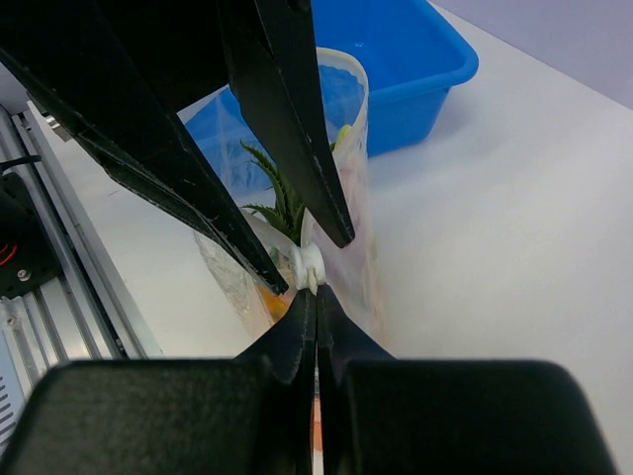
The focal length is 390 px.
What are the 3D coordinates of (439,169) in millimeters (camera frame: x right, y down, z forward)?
(159, -96, 516)

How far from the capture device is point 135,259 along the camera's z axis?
1.528 ft

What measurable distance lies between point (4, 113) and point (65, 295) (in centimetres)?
39.6

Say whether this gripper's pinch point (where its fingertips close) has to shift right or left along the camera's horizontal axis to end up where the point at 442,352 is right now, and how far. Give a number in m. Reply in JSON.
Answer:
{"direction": "right", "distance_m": 0.126}

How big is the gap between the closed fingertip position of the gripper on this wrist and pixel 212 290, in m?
0.32

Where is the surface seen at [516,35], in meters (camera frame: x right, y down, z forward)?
(0.326, -0.343, 0.636)

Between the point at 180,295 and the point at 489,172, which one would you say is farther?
the point at 489,172

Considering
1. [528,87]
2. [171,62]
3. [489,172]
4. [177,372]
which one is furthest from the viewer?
[528,87]

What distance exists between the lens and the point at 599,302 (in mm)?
412

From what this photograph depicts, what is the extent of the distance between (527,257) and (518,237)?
27 mm

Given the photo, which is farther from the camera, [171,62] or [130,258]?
[130,258]

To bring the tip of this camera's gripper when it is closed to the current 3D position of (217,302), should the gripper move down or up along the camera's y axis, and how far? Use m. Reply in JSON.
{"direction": "down", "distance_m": 0.048}

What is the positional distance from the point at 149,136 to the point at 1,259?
1.634 feet

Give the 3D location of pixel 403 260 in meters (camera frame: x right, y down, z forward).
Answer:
(0.095, 0.022, 0.448)

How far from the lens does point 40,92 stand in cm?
8.5

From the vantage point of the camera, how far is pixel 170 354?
1.325 feet

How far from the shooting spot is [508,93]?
589 mm

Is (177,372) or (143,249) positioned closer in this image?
(177,372)

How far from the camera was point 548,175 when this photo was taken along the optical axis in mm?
503

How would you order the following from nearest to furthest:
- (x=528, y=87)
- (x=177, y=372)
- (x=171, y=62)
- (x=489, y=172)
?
(x=177, y=372) → (x=171, y=62) → (x=489, y=172) → (x=528, y=87)

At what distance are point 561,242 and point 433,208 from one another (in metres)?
0.15

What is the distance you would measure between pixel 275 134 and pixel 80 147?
0.56 metres

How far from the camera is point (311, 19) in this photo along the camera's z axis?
10.0 centimetres

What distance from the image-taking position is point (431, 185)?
1.648 ft

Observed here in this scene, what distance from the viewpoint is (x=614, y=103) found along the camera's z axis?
0.57m

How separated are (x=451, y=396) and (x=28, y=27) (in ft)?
0.30

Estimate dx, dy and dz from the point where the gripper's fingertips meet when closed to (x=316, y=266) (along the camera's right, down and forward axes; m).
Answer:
(0.001, -0.011, -0.017)
